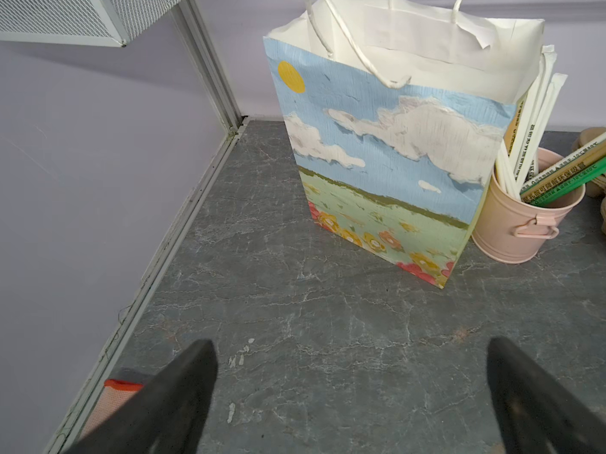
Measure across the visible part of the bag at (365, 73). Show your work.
Physical size ≈ 20.5 cm
Edges: (268, 33), (504, 131)
Size in the image = √((504 − 268)² + (131 − 33)²) = 256 px
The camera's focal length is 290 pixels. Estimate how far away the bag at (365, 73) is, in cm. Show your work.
Depth = focal length × physical size ÷ size in the image = 290 × 20.5 ÷ 256 = 23.2 cm
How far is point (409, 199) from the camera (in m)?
0.282
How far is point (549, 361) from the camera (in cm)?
31.9
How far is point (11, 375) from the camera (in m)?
0.317
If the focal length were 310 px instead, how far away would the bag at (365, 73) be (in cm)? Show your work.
Depth = focal length × physical size ÷ size in the image = 310 × 20.5 ÷ 256 = 24.8 cm
